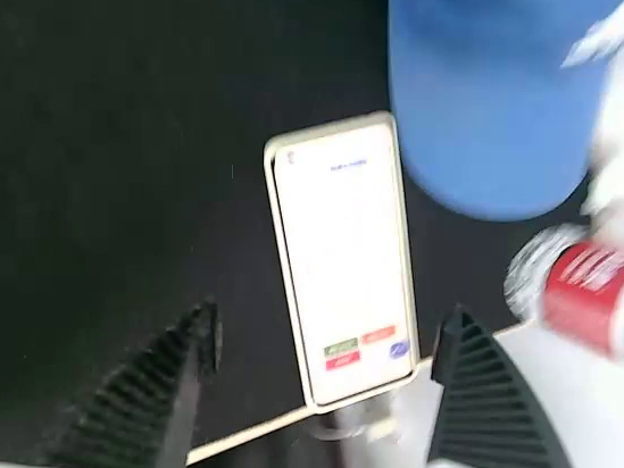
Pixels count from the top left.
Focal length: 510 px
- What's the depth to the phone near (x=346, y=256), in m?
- 0.305 meters.
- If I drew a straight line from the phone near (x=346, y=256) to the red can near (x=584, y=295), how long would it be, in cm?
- 13.4 centimeters.
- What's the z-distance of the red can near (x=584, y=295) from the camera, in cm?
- 29.1 centimeters.
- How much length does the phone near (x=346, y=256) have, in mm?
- 173 millimeters.
